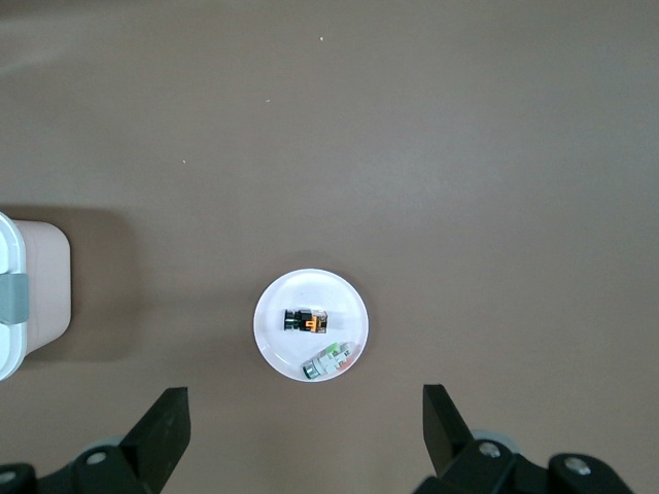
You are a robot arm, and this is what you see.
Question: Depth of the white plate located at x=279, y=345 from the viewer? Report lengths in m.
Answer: around 0.657 m

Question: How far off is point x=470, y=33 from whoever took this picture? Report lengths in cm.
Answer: around 62.3 cm

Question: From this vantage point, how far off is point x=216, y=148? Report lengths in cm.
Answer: around 64.4 cm

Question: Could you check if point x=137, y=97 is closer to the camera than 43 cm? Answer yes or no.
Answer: no

